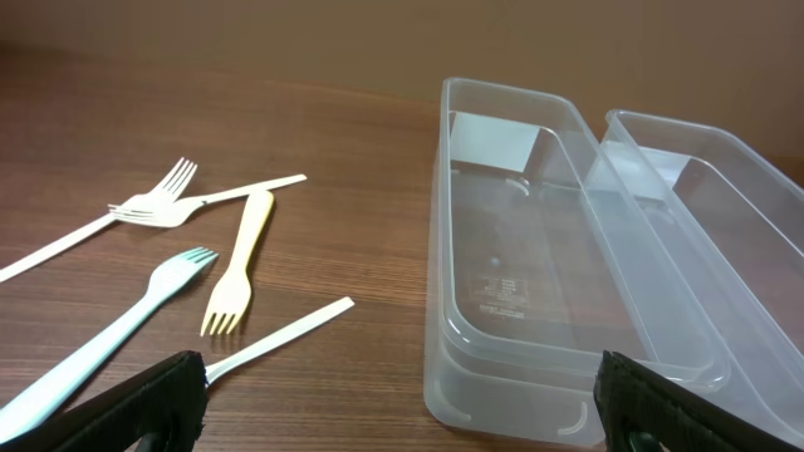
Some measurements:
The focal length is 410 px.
For the white plastic fork at (45,394) versus the white fork handle at (88,230) in the camera frame, the vertical direction is down.
To line up with the white fork handle at (88,230), the gripper should sidestep left.
Looking at the white plastic fork at (45,394), you'd find the gripper off to the right in this shot.
